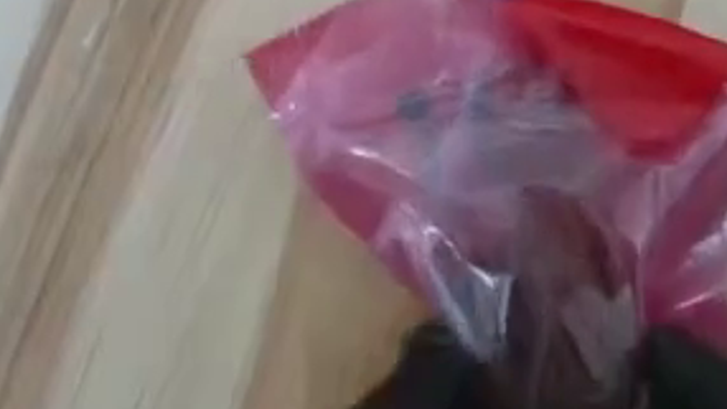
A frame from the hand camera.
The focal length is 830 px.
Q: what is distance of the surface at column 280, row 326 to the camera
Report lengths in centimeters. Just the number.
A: 11.5
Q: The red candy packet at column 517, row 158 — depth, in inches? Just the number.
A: 3.9
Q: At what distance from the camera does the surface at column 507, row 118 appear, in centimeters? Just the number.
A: 10.0
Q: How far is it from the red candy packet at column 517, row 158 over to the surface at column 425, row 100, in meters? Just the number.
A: 0.014
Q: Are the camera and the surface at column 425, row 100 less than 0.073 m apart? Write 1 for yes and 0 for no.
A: 0
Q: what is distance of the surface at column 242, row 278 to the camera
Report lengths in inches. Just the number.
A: 4.6
